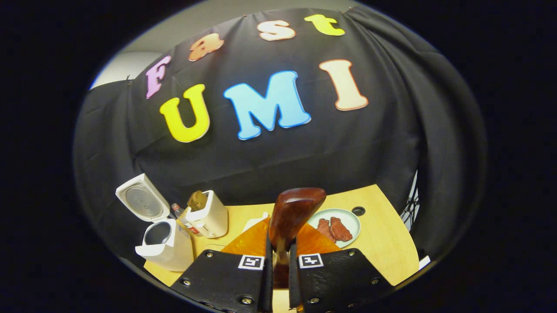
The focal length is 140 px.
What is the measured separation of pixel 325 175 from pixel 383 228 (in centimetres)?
41.8

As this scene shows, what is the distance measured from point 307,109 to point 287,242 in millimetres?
588

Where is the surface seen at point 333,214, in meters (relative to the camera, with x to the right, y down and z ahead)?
(0.214, 0.251, 0.491)

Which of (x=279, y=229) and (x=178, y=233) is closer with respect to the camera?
(x=279, y=229)

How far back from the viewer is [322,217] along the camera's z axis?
49.9 centimetres

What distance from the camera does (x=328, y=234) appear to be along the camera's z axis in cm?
40.5

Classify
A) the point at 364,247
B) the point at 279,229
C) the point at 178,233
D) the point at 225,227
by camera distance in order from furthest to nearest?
the point at 225,227
the point at 178,233
the point at 364,247
the point at 279,229

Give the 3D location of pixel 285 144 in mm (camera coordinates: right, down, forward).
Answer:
(25, -76, 637)

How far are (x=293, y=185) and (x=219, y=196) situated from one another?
1.494 ft

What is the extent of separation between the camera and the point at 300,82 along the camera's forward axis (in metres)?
0.521

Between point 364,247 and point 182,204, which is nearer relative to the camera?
point 364,247

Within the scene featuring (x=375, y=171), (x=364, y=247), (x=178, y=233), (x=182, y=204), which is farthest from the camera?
(x=182, y=204)

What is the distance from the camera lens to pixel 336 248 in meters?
0.075

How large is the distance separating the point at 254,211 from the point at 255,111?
1.784 feet

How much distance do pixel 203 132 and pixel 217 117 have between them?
0.376 feet

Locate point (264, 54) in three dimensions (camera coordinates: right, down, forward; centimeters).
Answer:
(-7.2, -55.7, 47.0)

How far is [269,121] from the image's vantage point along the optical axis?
1.976ft

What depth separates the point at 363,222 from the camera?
405 mm

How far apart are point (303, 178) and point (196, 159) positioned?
0.592 m

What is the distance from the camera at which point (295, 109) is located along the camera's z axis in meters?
0.572

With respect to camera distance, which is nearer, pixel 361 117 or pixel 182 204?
pixel 361 117

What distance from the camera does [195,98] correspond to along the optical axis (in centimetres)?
54.1

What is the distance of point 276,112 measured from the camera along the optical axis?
58.7cm
